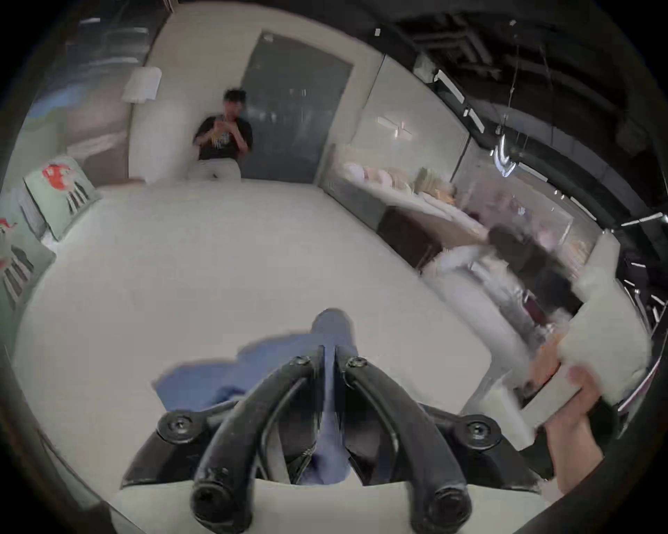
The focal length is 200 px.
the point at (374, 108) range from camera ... 254.9 cm
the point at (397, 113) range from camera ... 274.7 cm
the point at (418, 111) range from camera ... 284.5 cm
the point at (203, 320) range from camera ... 33.1 cm
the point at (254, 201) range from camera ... 87.8 cm
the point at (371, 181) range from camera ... 274.5 cm
